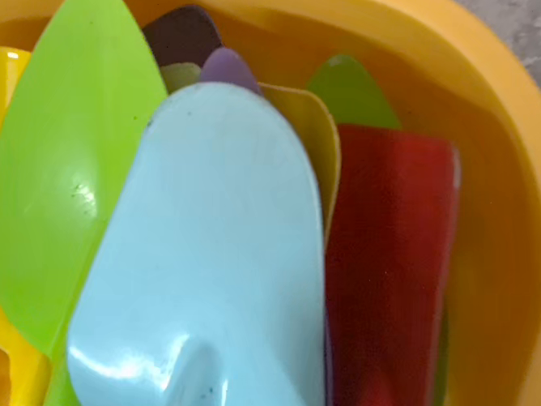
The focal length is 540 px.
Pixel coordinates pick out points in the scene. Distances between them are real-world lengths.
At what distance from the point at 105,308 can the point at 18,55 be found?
0.241 ft

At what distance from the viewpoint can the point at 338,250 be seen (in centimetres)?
12.1

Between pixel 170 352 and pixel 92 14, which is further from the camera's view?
pixel 92 14

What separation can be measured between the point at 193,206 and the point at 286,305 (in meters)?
0.03

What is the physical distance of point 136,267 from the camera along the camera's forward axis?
115 mm

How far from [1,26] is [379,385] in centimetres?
13.1

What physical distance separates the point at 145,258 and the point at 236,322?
0.02 metres

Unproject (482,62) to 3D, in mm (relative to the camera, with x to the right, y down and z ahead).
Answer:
(35, -22, 88)

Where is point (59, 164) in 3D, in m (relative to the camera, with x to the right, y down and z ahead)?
(-0.055, -0.010, 0.141)

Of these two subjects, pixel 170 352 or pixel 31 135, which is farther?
pixel 31 135

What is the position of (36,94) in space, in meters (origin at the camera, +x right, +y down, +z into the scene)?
(-0.062, -0.027, 0.143)

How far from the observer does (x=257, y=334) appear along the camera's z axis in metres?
0.11

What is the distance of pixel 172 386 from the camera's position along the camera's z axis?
0.372ft

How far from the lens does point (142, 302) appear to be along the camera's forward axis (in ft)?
0.38

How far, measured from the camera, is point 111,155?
0.13 meters

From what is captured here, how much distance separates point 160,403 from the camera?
0.378 feet

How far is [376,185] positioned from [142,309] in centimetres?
5.4

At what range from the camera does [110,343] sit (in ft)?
0.39

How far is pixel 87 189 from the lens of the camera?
13.8 centimetres

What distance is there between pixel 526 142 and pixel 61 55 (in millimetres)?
111
